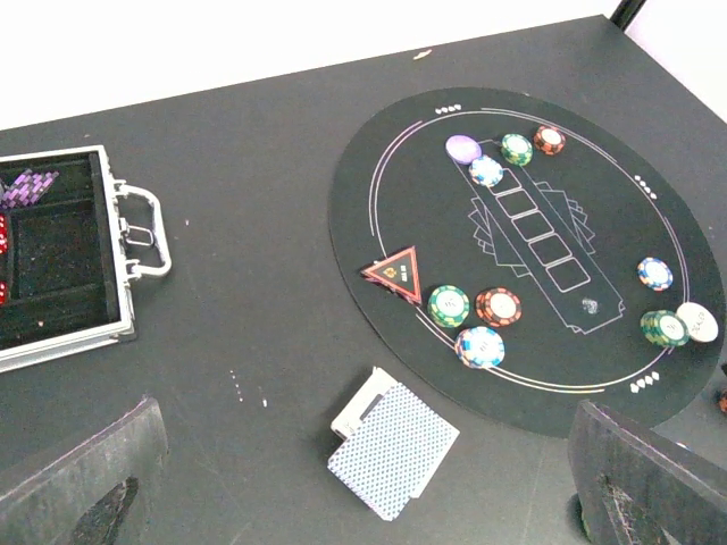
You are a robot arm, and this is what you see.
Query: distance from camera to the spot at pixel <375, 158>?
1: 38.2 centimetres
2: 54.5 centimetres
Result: 2: 54.5 centimetres
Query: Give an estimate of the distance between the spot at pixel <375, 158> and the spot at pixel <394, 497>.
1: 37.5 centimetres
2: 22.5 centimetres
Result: 1: 37.5 centimetres
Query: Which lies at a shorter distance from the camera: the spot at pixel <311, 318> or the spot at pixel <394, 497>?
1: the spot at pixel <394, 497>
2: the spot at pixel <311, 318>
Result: 1: the spot at pixel <394, 497>
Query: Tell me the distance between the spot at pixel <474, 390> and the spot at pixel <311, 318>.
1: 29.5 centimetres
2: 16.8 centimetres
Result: 2: 16.8 centimetres
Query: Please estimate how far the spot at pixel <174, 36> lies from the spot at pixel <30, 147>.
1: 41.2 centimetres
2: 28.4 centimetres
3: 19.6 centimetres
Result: 3: 19.6 centimetres
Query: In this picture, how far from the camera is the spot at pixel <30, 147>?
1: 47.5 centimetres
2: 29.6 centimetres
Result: 1: 47.5 centimetres
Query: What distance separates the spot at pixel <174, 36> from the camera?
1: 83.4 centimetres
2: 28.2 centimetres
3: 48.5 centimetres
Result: 3: 48.5 centimetres
